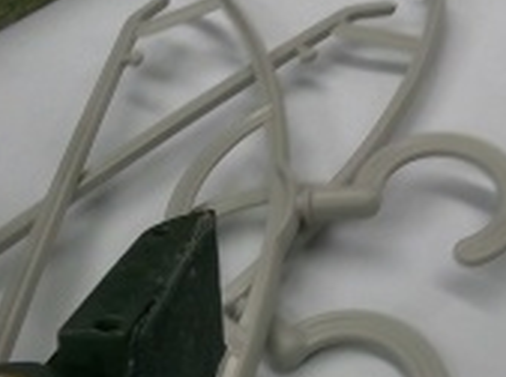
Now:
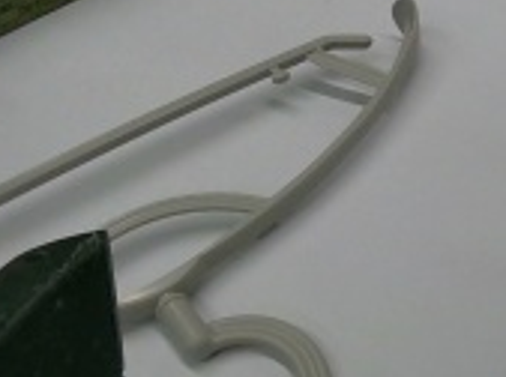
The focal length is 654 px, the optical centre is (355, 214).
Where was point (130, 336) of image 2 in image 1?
hidden
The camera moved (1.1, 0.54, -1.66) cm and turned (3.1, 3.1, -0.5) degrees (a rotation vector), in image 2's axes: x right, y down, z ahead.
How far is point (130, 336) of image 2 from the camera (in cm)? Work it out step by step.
Same point in image 1: hidden, so can't triangulate
Depth by eye ≈ 24.6 cm
